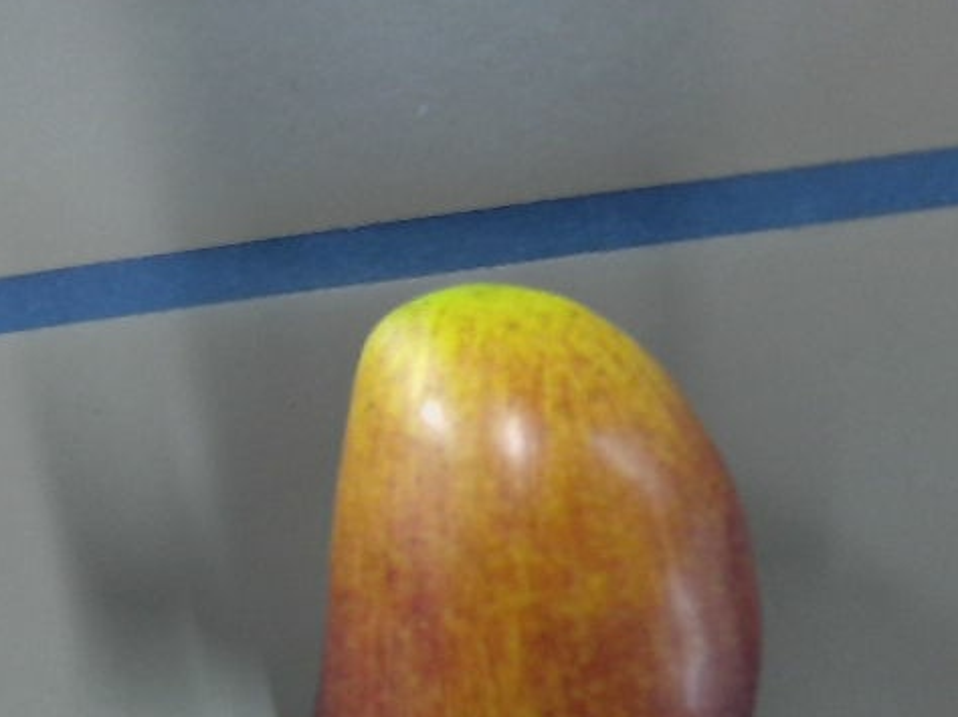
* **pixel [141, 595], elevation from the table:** 0 mm
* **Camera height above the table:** 168 mm
